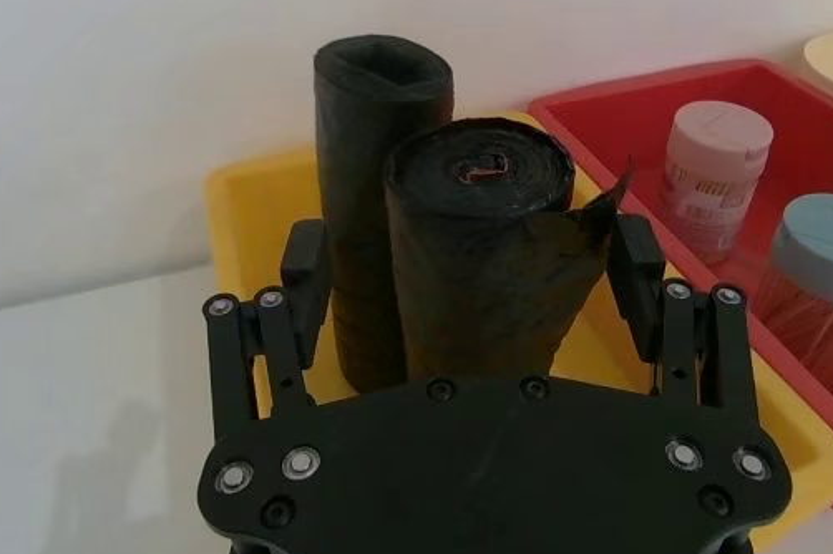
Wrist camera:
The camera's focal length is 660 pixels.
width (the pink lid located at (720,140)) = 5.0 centimeters
